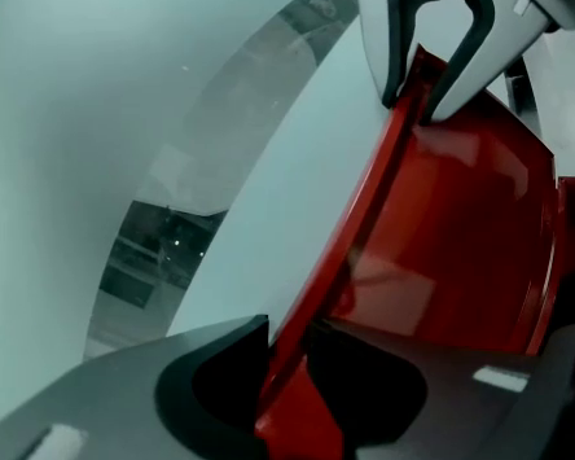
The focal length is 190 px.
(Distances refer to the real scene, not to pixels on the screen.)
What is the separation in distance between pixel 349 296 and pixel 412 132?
0.111 m

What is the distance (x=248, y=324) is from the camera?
87 millimetres

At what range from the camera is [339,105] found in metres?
0.111

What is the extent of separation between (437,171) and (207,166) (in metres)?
0.137

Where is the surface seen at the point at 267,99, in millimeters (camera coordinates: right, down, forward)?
(-12, -77, 101)

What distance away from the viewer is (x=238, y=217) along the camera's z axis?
103mm

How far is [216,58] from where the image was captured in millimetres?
86

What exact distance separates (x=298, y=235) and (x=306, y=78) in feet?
0.333

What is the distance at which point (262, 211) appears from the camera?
0.105m

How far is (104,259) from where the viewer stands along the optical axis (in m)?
0.080

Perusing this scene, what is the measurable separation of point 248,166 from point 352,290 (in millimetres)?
93

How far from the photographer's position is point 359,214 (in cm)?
10.7

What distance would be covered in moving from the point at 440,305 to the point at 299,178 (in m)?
0.118

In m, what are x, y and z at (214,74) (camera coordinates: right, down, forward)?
(-0.042, -0.088, 0.088)

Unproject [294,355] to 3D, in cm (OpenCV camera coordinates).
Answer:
(0.4, 7.5, 10.5)

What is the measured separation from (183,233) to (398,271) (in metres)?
0.129

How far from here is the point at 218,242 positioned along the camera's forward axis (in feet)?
0.333

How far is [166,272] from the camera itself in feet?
0.312
